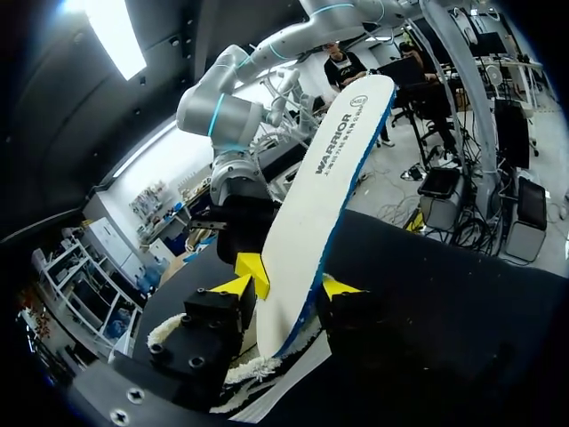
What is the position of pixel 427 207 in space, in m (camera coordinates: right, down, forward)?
(0.729, -0.009, 0.776)

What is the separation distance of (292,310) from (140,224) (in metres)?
5.13

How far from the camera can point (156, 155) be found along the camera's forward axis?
3661 mm

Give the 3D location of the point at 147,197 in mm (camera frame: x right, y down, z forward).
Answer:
(-3456, -309, 3732)

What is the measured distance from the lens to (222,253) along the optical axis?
0.801ft

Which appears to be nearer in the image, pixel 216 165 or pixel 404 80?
pixel 216 165

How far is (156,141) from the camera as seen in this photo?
3571mm

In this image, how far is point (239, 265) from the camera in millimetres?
155

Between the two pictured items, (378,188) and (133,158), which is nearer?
(378,188)

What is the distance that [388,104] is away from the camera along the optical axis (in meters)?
0.09

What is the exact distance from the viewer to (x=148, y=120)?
3220mm

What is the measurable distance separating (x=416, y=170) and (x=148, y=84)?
4556 mm

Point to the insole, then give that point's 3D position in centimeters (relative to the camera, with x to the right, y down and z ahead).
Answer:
(320, 197), at (2.1, -0.8, 11.3)

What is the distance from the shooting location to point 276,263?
138 millimetres

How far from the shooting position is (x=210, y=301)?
0.246ft

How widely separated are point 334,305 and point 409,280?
5.46 inches

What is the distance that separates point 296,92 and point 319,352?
5.657 ft
